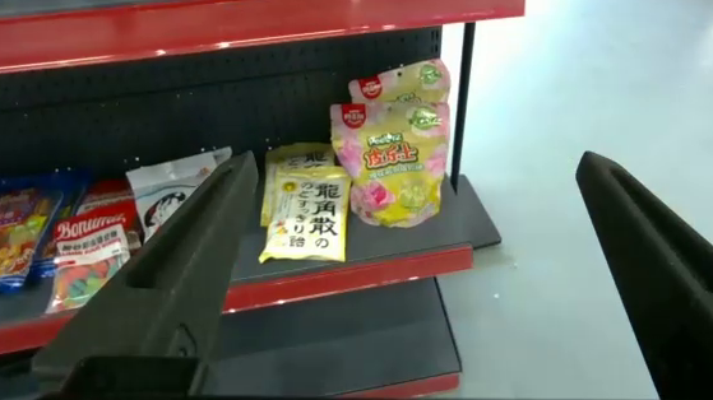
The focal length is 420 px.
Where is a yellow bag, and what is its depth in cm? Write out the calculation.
Pixel: (311, 191)
Endpoints: (272, 212), (346, 217)
Size in pixels = sqrt((346 - 272)^2 + (217 - 212)^2) = 74 px
Actual size ≈ 12.0 cm
Depth = focal length * actual size / size in pixels = 420 * 12.0 / 74 = 68.1 cm
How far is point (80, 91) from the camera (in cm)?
67.5
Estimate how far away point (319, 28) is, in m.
0.348
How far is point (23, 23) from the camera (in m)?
0.315
